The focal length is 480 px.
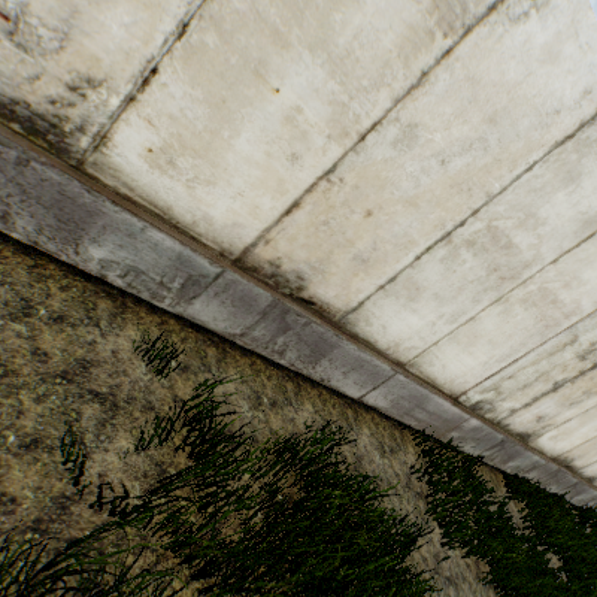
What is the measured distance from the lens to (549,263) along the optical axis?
4549mm

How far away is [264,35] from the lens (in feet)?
9.59

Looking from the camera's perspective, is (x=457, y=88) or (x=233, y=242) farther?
(x=233, y=242)

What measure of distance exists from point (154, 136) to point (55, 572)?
2.49m

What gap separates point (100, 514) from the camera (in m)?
2.77

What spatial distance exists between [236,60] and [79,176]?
4.05 ft

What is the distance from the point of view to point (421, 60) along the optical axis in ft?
10.2

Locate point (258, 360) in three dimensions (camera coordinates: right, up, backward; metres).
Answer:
(-0.38, -0.66, -4.94)

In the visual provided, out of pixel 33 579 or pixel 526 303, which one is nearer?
pixel 33 579

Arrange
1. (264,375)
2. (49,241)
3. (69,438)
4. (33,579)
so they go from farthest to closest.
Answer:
(264,375) → (49,241) → (69,438) → (33,579)

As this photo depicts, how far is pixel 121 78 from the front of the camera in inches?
117

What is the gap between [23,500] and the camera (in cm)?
256

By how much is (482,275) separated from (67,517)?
3.85 meters

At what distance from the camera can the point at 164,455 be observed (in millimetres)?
3350

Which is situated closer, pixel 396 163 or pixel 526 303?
pixel 396 163

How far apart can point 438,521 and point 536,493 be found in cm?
385

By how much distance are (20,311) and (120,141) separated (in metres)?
1.28

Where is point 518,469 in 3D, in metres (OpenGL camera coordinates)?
(3.99, -3.11, -7.99)

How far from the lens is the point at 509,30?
307 centimetres

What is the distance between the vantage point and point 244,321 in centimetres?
438

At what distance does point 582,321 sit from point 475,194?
2631mm

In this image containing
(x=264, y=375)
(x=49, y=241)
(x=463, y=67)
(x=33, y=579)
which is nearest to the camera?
(x=33, y=579)

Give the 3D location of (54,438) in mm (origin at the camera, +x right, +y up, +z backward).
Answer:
(-1415, -839, -2902)
